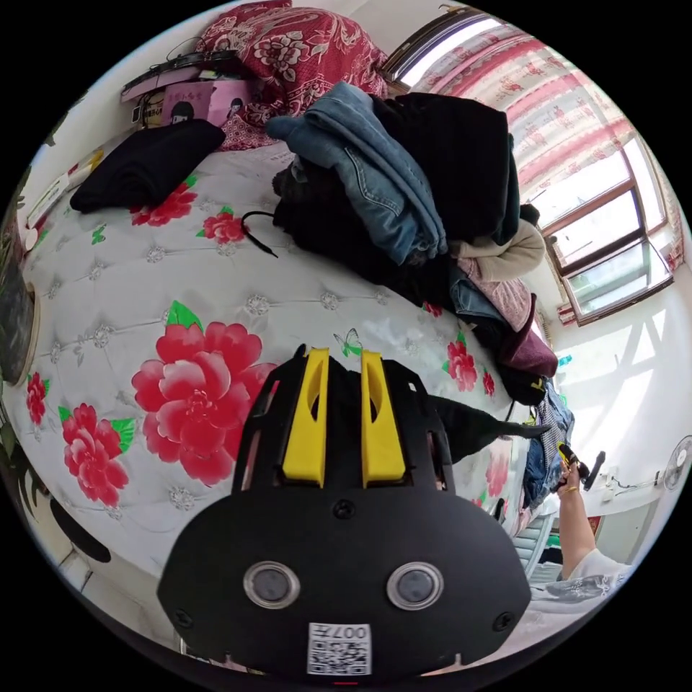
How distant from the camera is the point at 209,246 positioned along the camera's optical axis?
1.104 feet

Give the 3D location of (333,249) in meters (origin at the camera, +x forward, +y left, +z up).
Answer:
(0.432, 0.032, 0.231)

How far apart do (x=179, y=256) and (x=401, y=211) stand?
467 millimetres

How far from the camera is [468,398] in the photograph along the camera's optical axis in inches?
24.35

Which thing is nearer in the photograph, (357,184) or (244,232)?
(357,184)

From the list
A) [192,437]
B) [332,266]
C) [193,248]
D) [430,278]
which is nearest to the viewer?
[192,437]

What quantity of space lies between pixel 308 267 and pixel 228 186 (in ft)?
1.167

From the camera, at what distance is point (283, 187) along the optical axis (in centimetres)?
36.9

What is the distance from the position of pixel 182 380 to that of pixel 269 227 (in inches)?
15.40

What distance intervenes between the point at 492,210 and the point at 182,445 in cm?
75.9

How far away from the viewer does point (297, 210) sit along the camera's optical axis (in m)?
0.383

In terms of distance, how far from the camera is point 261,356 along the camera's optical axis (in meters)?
0.341

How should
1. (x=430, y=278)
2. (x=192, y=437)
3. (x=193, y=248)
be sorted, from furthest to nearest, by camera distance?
(x=430, y=278) → (x=193, y=248) → (x=192, y=437)

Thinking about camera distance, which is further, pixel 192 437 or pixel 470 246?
pixel 470 246

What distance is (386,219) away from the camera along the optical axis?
0.340m

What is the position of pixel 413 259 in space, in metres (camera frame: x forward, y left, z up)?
(0.508, -0.181, 0.251)

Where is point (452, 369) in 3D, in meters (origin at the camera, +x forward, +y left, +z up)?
(0.611, -0.343, -0.061)

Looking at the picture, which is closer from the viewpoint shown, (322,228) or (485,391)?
(322,228)

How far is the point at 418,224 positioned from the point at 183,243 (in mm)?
524

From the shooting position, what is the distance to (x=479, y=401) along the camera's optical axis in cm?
65.7

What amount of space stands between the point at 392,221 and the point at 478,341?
671mm

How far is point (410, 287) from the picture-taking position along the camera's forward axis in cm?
57.6

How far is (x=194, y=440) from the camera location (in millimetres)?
248
